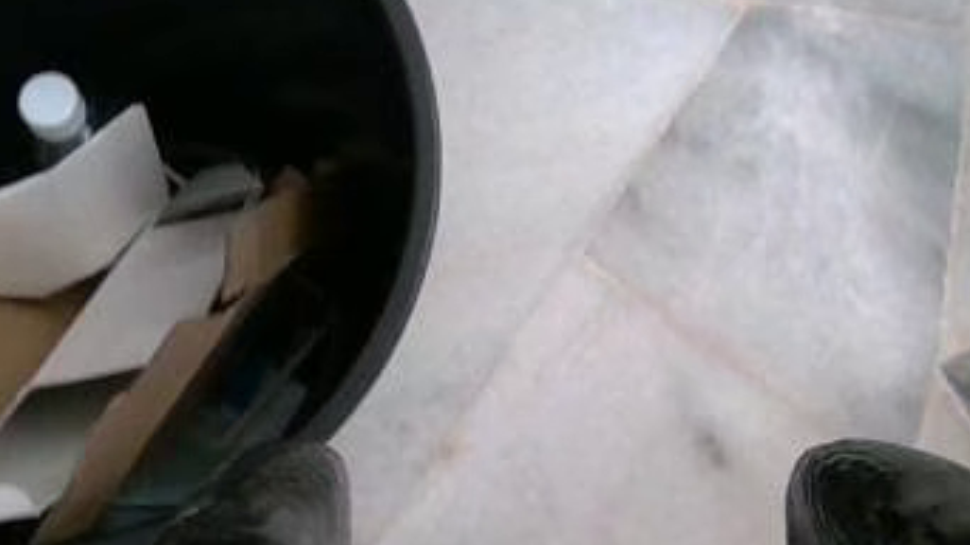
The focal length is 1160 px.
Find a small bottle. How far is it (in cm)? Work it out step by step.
Location: (55, 106)
Opposite edges: (36, 74), (71, 146)
Span in the image = sqrt((71 - 36)**2 + (146 - 74)**2) = 80 px
Actual span ~ 3.6 cm
Distance = focal length * actual span / span in the image = 1160 * 3.6 / 80 = 52.2 cm
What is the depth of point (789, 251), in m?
0.70
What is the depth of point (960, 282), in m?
0.70
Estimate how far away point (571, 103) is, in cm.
70.5
